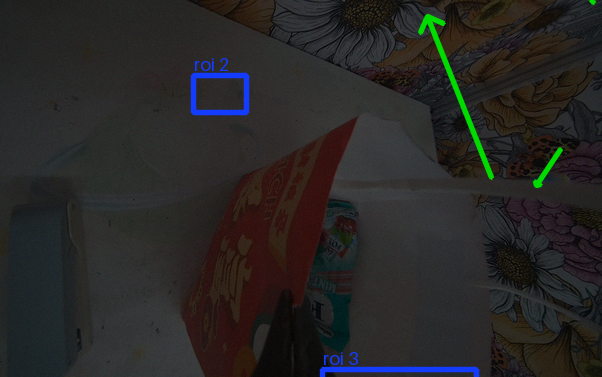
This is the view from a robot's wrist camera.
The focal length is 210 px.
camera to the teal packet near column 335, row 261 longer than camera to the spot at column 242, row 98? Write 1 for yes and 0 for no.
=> 0
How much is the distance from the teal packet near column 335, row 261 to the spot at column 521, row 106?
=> 81.2 centimeters.
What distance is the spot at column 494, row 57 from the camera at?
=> 56.5 centimeters.
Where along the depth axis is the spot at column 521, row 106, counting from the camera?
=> 63.9 centimeters.
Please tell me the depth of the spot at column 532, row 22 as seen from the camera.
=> 45.7 centimeters.
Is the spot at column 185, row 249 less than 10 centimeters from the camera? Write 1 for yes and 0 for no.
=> 0
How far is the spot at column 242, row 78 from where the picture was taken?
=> 37.5 centimeters.
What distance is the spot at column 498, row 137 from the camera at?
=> 68.1 centimeters.
